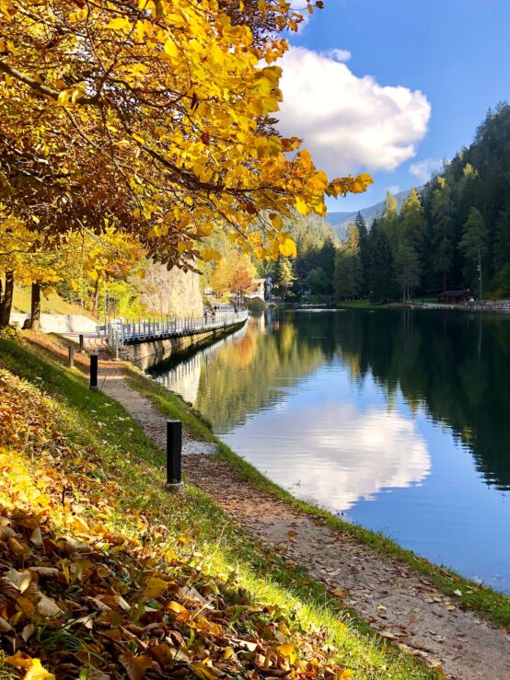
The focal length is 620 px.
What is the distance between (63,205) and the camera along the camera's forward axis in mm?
6723

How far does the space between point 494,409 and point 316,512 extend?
1964 cm

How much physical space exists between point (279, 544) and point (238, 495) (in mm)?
3005

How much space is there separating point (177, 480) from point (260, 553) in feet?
8.01

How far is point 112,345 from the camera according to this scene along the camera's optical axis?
3636 cm

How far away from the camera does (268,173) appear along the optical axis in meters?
2.95

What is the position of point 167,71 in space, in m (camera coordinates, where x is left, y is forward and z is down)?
(0.54, 3.74, -1.64)

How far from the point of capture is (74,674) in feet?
8.94

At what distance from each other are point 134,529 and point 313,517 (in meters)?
6.87

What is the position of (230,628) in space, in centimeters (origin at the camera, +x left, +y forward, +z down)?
(15, 389, 182)

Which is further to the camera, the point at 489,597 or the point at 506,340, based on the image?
the point at 506,340

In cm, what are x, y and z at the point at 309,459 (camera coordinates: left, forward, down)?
(-181, 2045, 396)

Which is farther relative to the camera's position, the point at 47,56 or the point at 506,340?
the point at 506,340

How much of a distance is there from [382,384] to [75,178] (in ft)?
108

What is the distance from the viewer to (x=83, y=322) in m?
46.6

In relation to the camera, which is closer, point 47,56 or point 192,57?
point 192,57

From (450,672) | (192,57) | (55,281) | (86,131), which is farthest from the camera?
(55,281)

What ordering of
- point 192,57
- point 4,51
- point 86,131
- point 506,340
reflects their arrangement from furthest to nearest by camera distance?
point 506,340, point 86,131, point 4,51, point 192,57

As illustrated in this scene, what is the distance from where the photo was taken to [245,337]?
75.1m

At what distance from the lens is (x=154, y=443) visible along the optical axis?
1506 cm

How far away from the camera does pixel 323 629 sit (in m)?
5.26

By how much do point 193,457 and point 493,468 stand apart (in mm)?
10107

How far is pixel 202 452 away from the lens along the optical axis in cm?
1638
